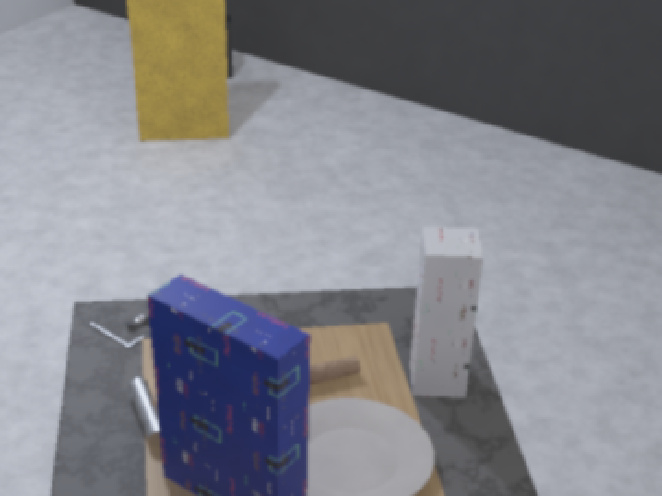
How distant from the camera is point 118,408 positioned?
1.42 metres

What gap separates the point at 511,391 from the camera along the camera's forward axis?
271.6 centimetres

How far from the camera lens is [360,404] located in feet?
4.64

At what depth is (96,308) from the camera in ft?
5.29

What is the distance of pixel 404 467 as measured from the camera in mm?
1328

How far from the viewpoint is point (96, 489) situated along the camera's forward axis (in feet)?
4.25

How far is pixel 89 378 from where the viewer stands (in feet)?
4.83

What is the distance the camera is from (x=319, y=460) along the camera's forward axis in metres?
1.34

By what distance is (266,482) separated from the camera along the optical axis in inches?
46.68
